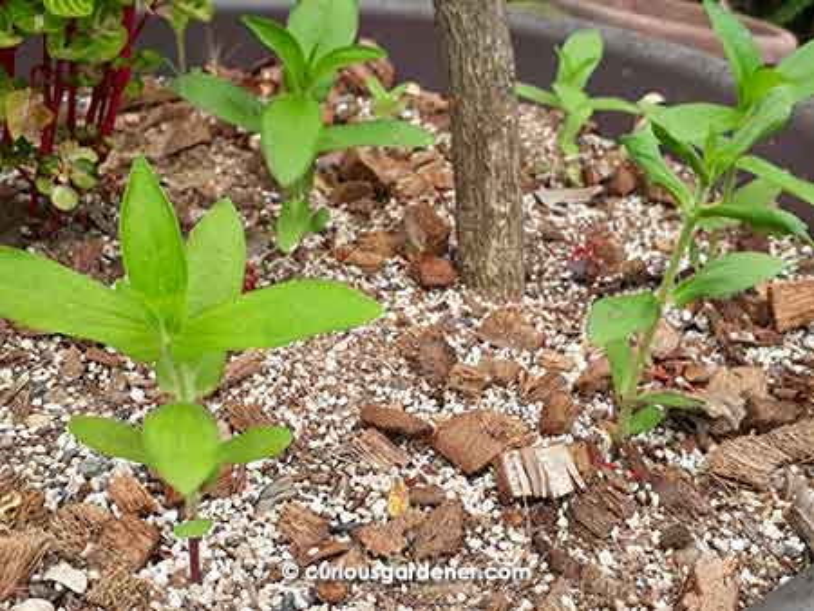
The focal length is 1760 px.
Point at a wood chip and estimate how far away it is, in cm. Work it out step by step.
Location: (476, 438)
Endpoints: (435, 447), (525, 427)
Size in the image = sqrt((525 - 435)^2 + (447 - 427)^2) = 92 px
Physical size ≈ 2.6 cm
Distance from the camera = focal length * physical size / size in the image = 1760 * 2.6 / 92 = 49.7 cm
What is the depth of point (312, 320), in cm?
40.0
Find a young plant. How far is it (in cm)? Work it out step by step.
Location: (574, 89)
Endpoints: (567, 156), (583, 31)
Size in the image = sqrt((583 - 567)^2 + (156 - 31)^2) = 126 px
Physical size ≈ 4.6 cm
Distance from the camera = focal length * physical size / size in the image = 1760 * 4.6 / 126 = 64.3 cm
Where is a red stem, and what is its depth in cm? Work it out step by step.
Location: (120, 75)
Endpoints: (105, 136), (134, 8)
Size in the image = sqrt((134 - 105)^2 + (136 - 8)^2) = 131 px
Physical size ≈ 4.3 cm
Distance from the camera = focal length * physical size / size in the image = 1760 * 4.3 / 131 = 57.8 cm
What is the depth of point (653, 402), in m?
0.503
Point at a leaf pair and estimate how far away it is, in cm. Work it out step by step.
Location: (179, 443)
Endpoints: (71, 432), (283, 451)
Size in the image = sqrt((283 - 71)^2 + (451 - 432)^2) = 213 px
Physical size ≈ 4.9 cm
Distance from the camera = focal length * physical size / size in the image = 1760 * 4.9 / 213 = 40.5 cm
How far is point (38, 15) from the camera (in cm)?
51.8
